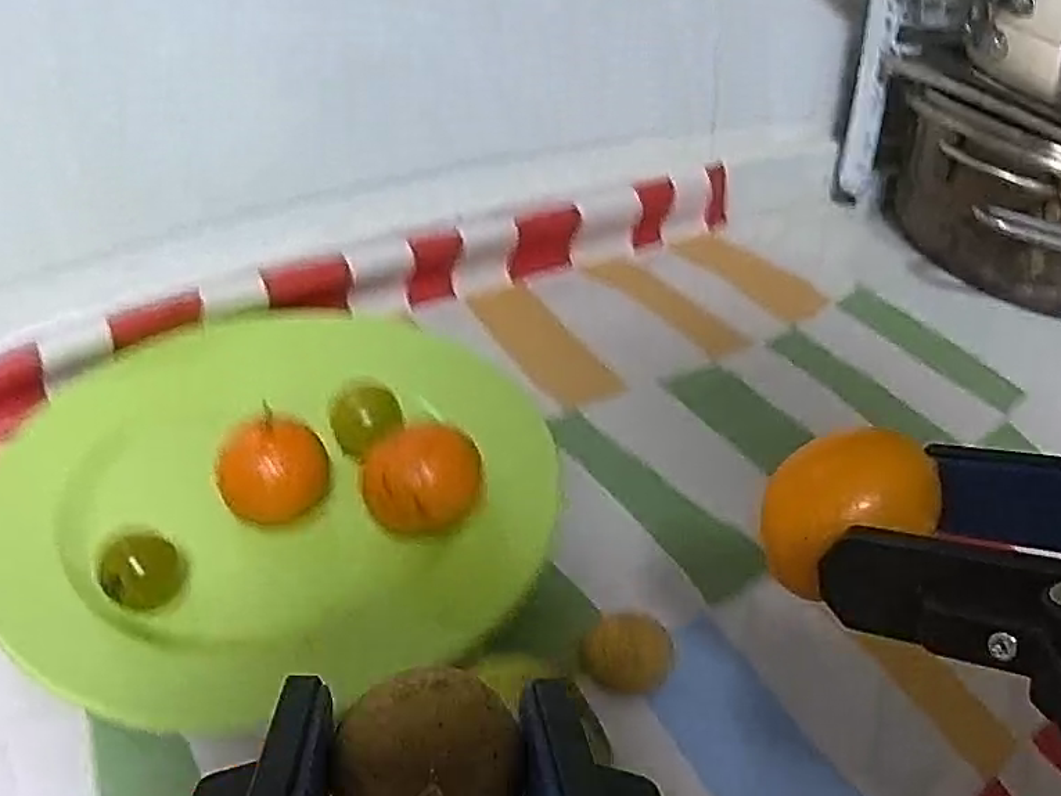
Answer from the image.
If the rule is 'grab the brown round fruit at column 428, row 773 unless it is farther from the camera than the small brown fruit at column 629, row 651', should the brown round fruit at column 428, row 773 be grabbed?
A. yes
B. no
A.
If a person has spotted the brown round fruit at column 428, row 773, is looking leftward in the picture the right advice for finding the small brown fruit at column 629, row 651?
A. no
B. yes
A.
